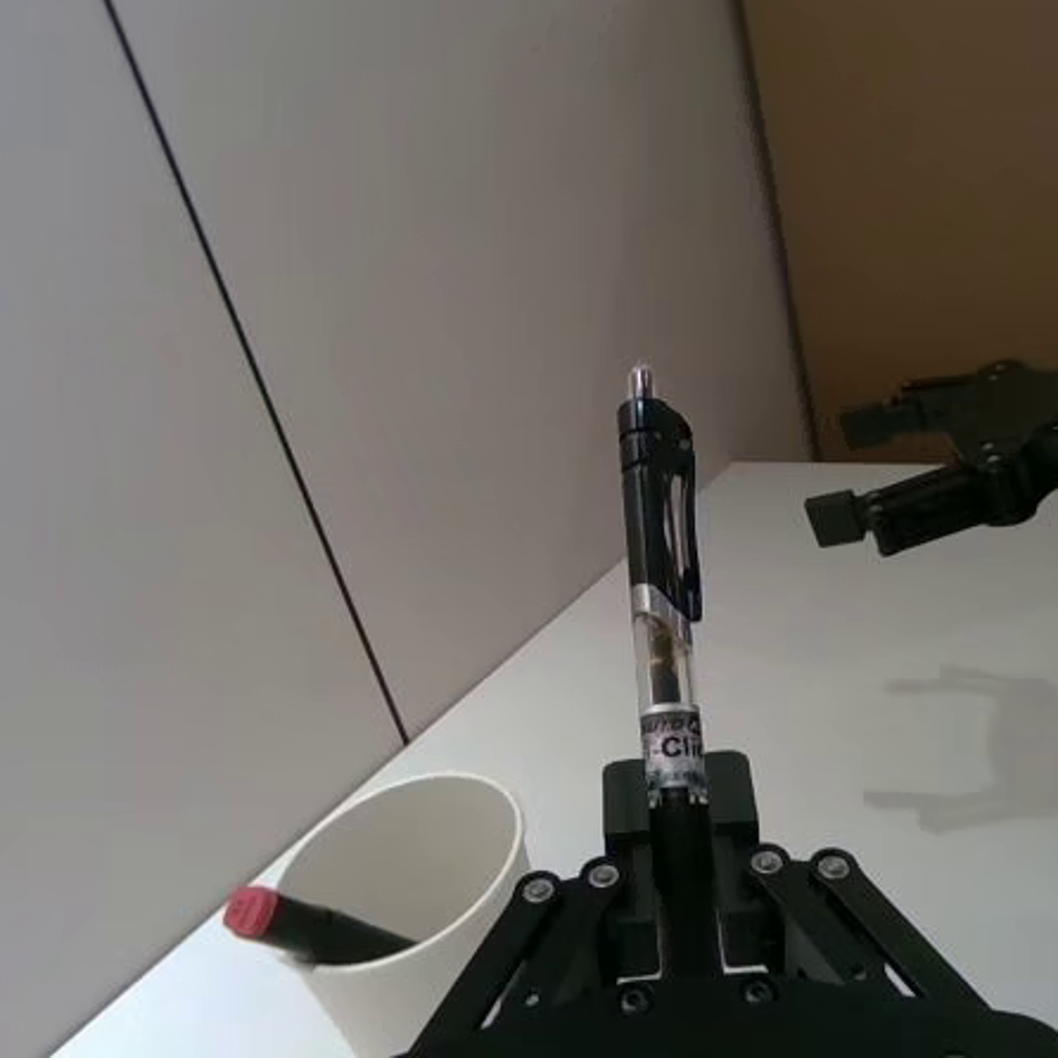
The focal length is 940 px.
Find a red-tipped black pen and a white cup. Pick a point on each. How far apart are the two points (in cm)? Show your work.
Red-tipped black pen: at (321, 938), depth ≈ 25.6 cm
White cup: at (423, 857), depth ≈ 33.4 cm
Offset in the image plane ≈ 1.3 cm
Depth offset = 33.4 − 25.6 = 7.8 cm
Straight-line distance = √(offset in the image plane² + depth offset²) = √(1.3² + 7.8²) = 7.9 cm
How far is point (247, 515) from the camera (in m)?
0.450
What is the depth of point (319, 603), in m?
0.485
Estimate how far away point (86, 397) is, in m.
0.387
